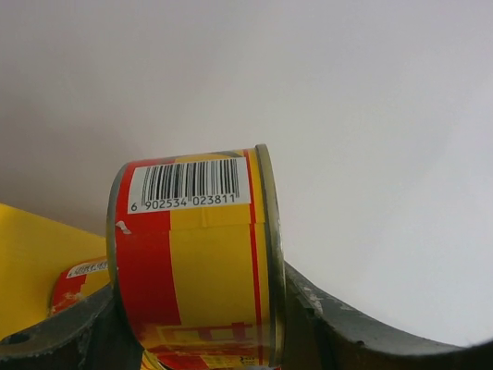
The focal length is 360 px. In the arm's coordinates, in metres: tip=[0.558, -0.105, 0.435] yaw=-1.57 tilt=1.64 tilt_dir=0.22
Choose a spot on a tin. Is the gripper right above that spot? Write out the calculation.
Tin: pixel (193, 240)
Spot straight below the gripper: (56, 302)
Error right in the image ≈ -0.039 m, ignoring height (the point only appears right of the landing spot because of the viewpoint)
Error up in the image ≈ -0.029 m, ignoring height (the point only appears above the landing spot because of the viewpoint)
Image right, in the arm's axes = (cos(yaw), sin(yaw)) = (cos(-1.57), sin(-1.57)) = (0.001, -1.000)
Image up, in the arm's axes = (-sin(yaw), cos(yaw)) = (1.000, 0.001)
Move = error right × image right + error up × image up = -0.039 × (0.001, -1.000) + (-0.029) × (1.000, 0.001) = (-0.029, 0.039) m
Goal = tip + move = (0.558, -0.105) + (-0.029, 0.039) = (0.529, -0.066) m
Length of the move = √((-0.029)² + 0.039²) = 0.049 m
Lined up (within 0.02 m)? 0.049 ≥ 0.02, so no
